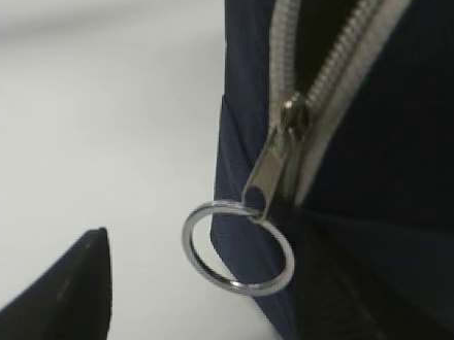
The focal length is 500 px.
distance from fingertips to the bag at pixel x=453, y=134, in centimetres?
6.2 centimetres.

